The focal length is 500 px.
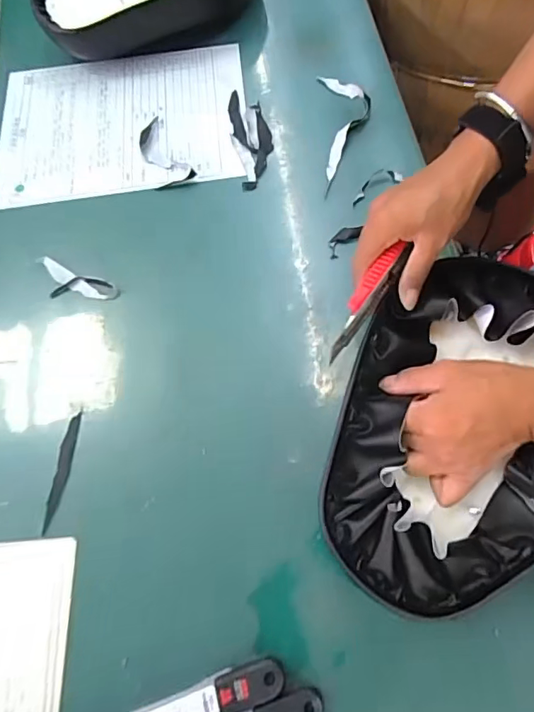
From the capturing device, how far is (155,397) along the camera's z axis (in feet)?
1.602

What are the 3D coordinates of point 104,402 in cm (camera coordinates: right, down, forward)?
(-14.5, 3.5, 49.8)

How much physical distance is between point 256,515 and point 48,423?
20.9 cm

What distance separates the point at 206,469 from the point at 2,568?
18.1 centimetres

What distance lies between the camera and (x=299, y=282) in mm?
503

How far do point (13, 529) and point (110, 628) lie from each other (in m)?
0.119

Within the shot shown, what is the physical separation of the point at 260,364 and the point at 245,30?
451 mm

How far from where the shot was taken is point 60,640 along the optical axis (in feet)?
1.500

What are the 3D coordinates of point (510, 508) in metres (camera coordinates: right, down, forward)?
(0.184, 0.108, 0.377)

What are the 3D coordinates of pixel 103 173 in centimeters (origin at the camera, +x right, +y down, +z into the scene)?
(-18.3, -21.8, 57.3)

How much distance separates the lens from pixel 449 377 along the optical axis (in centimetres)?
34.6

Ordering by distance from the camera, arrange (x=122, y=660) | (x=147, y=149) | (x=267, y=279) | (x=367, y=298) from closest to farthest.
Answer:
1. (x=367, y=298)
2. (x=122, y=660)
3. (x=267, y=279)
4. (x=147, y=149)

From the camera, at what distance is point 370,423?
391mm

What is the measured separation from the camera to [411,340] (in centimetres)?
40.3

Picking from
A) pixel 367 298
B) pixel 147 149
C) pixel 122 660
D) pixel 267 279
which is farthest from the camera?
pixel 147 149

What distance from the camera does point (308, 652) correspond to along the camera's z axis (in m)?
0.426

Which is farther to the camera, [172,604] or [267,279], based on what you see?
[267,279]

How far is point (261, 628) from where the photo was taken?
1.417 feet

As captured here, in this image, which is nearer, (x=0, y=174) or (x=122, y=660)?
(x=122, y=660)

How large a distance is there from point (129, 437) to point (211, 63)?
46.0 cm

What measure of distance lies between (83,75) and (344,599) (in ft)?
2.143

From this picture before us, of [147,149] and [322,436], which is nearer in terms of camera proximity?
[322,436]

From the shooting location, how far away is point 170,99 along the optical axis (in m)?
0.589
